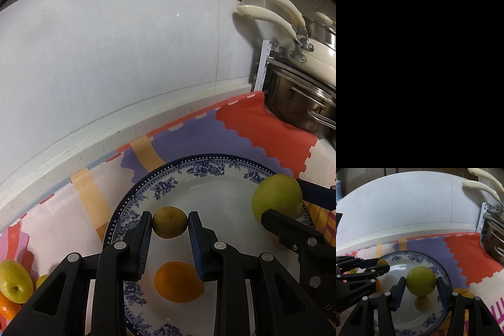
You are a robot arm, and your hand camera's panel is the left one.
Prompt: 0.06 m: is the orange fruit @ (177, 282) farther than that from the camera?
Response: Yes.

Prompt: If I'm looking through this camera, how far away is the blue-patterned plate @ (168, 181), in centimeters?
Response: Roughly 16.8 cm.

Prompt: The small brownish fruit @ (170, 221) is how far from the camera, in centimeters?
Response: Roughly 10.7 cm.

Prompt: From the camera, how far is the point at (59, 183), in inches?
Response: Roughly 6.4 in.

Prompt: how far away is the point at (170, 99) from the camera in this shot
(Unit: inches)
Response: Roughly 8.5 in.

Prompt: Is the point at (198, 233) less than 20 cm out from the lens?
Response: Yes.

